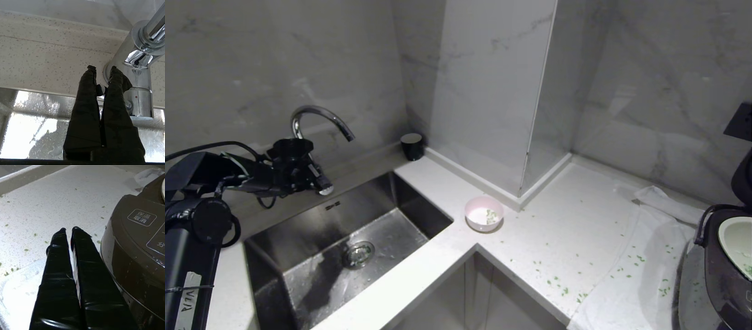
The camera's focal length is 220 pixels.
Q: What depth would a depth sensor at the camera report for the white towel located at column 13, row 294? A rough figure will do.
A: 354 mm
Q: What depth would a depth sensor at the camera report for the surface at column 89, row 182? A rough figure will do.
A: 675 mm
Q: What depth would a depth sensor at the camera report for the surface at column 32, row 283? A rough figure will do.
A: 374 mm
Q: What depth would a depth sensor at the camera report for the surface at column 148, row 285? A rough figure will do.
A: 185 mm
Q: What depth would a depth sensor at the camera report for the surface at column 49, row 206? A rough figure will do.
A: 565 mm
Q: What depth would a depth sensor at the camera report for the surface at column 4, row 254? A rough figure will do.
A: 428 mm
